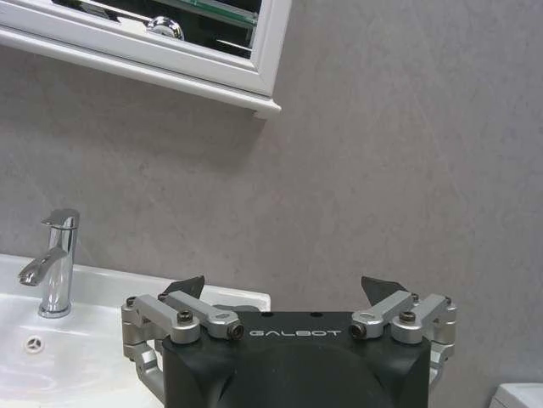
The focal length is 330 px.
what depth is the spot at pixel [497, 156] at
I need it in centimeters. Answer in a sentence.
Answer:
The spot at pixel [497, 156] has a depth from the camera of 78 centimeters.
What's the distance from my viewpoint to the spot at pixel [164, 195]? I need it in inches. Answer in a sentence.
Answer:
Measured from the camera, the spot at pixel [164, 195] is 26 inches away.
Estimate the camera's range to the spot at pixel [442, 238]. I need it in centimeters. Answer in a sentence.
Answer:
The distance from the camera to the spot at pixel [442, 238] is 79 centimeters.
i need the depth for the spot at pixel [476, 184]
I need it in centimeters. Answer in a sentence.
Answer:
The distance between the lens and the spot at pixel [476, 184] is 78 centimeters.
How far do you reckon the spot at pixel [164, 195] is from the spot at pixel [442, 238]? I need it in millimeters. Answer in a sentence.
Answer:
Going straight from the spot at pixel [164, 195] to the spot at pixel [442, 238] covers 648 millimeters.
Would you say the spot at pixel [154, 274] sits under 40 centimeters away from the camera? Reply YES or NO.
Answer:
NO
